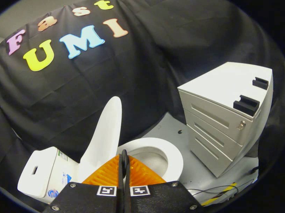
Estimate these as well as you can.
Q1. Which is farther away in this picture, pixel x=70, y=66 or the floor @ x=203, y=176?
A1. Pixel x=70, y=66

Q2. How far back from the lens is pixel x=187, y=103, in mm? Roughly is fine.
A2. 515 millimeters

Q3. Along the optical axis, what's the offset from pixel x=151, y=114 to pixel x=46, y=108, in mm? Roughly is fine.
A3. -540 millimeters

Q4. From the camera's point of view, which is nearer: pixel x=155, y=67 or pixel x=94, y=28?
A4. Pixel x=94, y=28

